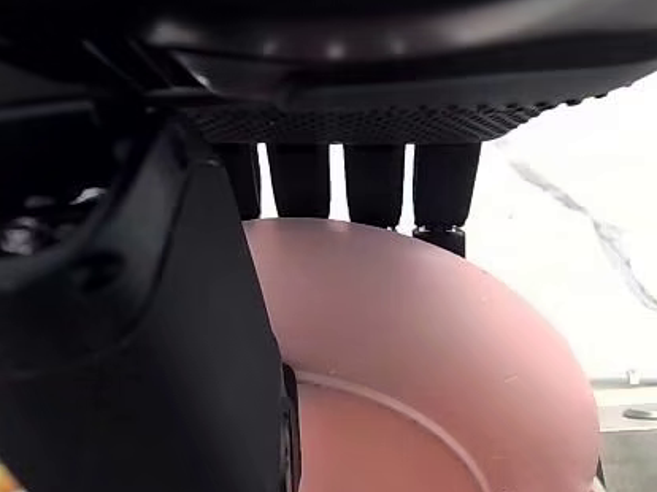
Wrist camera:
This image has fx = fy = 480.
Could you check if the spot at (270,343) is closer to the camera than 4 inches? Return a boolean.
True
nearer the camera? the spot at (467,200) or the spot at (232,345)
The spot at (232,345).
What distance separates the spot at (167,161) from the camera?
2.0 inches.
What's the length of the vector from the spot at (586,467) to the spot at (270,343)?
3.1 inches.
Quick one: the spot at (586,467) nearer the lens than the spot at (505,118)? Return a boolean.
False
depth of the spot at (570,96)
2.5 inches.
